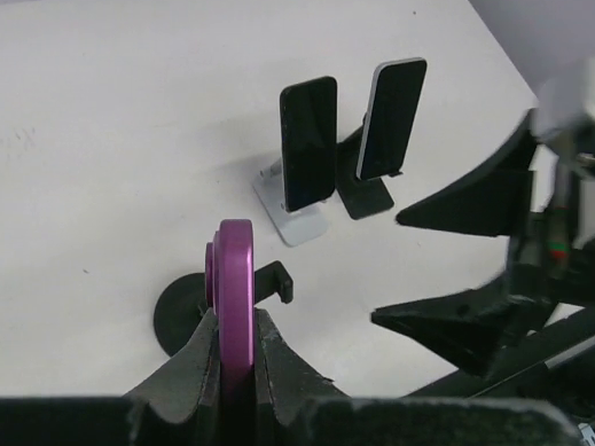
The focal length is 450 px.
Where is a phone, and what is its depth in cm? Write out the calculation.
Position in the image: (307, 103)
Edges: (308, 81), (308, 205)
Size in pixels = 205 − 81 = 124 px
Actual size ≈ 14.3 cm
Distance = focal length × actual size / size in pixels = 450 × 14.3 / 124 = 51.9 cm
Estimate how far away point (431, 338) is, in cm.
28.6
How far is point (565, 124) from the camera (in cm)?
18.3
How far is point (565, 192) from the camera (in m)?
0.234
